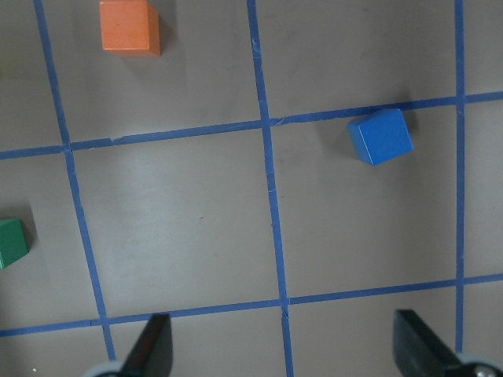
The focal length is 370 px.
To center on the green cube located at x=12, y=243, the arm must translate left.
The scene depth at the green cube located at x=12, y=243 is 44.7 centimetres.
